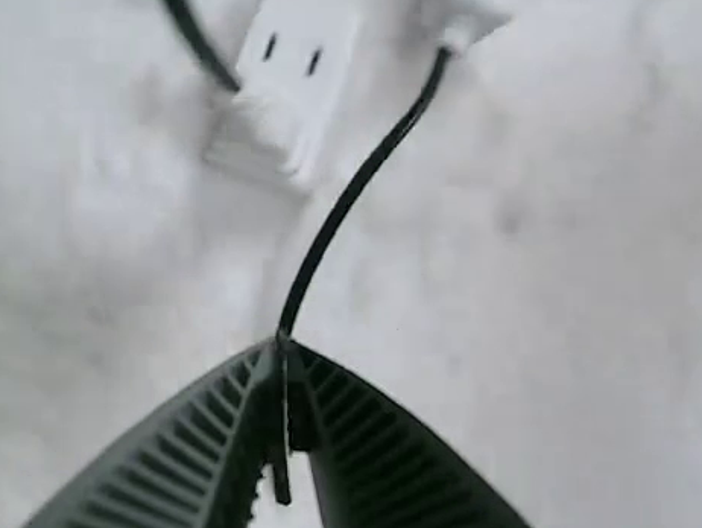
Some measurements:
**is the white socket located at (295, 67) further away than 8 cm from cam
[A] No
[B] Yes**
[B] Yes

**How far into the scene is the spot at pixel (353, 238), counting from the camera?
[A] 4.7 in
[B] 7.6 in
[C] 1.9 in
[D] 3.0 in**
[B] 7.6 in

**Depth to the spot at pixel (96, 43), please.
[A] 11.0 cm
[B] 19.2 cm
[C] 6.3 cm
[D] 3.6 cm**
[B] 19.2 cm

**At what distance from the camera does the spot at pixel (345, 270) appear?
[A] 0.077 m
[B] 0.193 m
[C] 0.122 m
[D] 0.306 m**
[B] 0.193 m

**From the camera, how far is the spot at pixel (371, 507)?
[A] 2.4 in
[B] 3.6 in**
[B] 3.6 in

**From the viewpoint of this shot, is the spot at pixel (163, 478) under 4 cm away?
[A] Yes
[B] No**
[B] No

